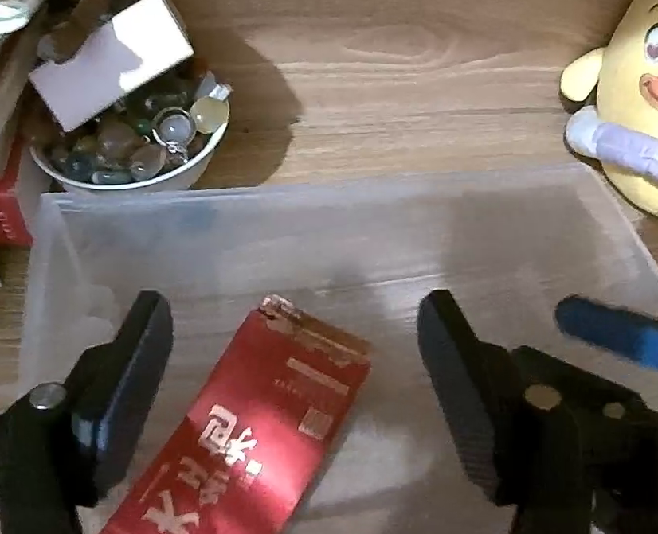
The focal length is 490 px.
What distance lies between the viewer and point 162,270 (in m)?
0.213

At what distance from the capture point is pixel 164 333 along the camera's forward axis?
10.7cm

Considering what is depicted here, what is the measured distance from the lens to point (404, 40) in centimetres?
29.7

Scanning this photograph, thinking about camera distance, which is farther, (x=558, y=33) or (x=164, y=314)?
(x=558, y=33)

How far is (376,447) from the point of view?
0.681 feet

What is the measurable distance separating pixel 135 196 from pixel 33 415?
0.115m

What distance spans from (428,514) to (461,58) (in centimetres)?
29.3

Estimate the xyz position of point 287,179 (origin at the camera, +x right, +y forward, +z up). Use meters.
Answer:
(-0.025, 0.295, 0.053)

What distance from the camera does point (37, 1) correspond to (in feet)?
0.460

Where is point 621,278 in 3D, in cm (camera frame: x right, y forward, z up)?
(14.5, 21.2, -1.2)

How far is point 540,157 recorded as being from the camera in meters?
0.347

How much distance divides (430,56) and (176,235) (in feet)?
0.737

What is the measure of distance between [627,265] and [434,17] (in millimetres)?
199

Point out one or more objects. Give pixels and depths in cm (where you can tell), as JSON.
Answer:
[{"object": "bin", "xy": [456, 204]}, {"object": "red pouch", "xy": [240, 466], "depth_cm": 17.5}]

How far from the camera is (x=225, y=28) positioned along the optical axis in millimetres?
259

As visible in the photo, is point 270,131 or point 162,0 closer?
point 162,0

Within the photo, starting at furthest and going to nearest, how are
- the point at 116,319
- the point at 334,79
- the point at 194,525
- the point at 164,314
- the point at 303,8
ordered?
1. the point at 334,79
2. the point at 303,8
3. the point at 116,319
4. the point at 194,525
5. the point at 164,314

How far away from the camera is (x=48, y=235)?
5.96 inches
